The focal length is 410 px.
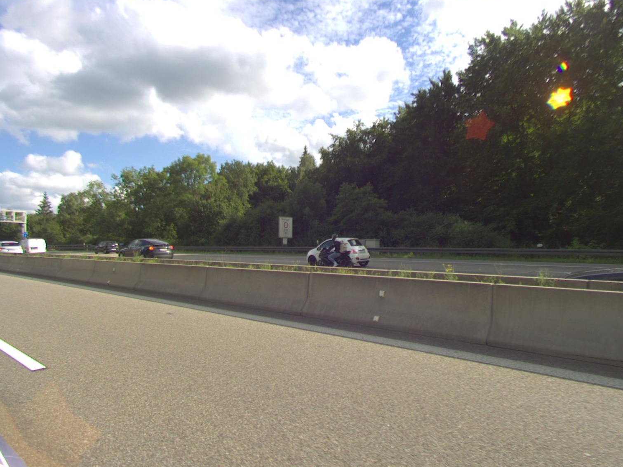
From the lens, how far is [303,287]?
319 inches

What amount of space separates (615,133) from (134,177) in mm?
72090

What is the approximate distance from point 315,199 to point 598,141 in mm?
25197

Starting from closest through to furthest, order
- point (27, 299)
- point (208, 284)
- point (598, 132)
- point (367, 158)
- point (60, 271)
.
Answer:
point (208, 284) < point (27, 299) < point (60, 271) < point (598, 132) < point (367, 158)

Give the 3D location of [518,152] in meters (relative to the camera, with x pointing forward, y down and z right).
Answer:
(38.39, -7.39, 19.46)

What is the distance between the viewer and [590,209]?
100 ft

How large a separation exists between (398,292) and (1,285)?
15.2 metres

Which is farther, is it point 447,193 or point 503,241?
point 447,193

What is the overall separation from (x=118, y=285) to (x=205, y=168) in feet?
166

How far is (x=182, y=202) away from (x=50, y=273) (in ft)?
146

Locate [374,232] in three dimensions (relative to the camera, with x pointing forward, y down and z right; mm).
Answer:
(37625, -106, 5770)

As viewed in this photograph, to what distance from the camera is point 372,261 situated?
52.6ft

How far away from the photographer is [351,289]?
731cm

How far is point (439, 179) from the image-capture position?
146 ft

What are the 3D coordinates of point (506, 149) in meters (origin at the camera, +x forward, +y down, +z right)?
(36.85, -7.39, 17.62)

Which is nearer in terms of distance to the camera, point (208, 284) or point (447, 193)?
point (208, 284)

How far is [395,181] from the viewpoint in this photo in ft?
151

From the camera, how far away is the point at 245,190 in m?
72.3

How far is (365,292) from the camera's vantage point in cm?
704

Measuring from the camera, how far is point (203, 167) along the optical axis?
61.1 metres

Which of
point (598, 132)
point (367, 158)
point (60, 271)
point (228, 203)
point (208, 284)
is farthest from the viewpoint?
point (228, 203)

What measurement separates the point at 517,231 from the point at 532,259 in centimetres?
1297

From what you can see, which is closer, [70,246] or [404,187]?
[404,187]
